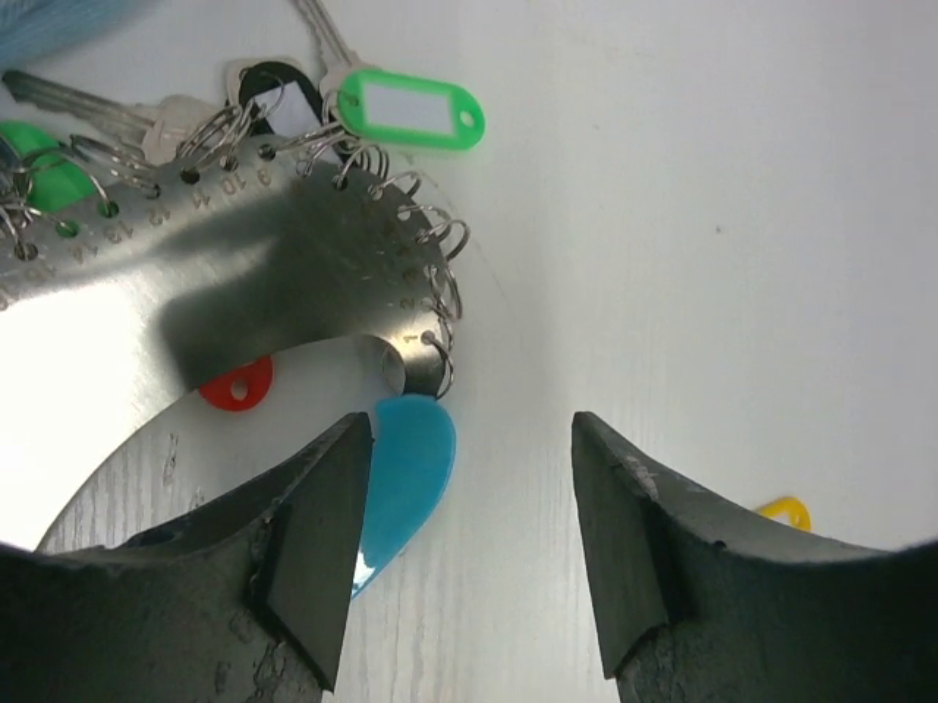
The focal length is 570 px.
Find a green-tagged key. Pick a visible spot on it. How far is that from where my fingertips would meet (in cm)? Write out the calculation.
Where the fingertips would meet: pixel (468, 424), depth ~ 14.9 cm
Green-tagged key: pixel (399, 109), depth ~ 17.7 cm
Forward = object depth - fingertip depth = 17.7 - 14.9 = 2.8 cm
Right of the fingertips ~ -2.2 cm
Down from the fingertips ~ -9.4 cm
Distance = sqrt(forward**2 + right**2 + down**2) = sqrt(2.8**2 + (-2.2)**2 + (-9.4)**2) = 10.1 cm
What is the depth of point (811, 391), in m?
0.25
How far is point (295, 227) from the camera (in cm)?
14.8
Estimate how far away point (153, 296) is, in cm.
13.6
